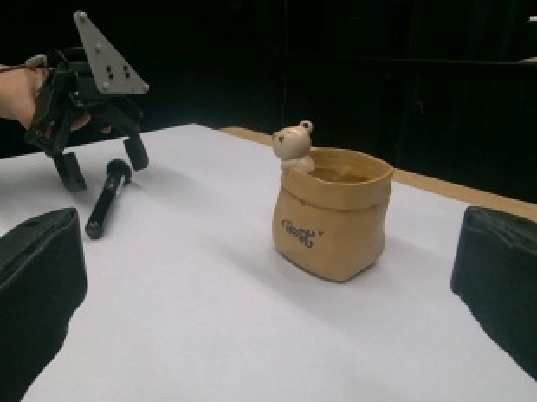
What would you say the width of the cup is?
~8 cm
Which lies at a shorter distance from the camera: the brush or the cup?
the cup
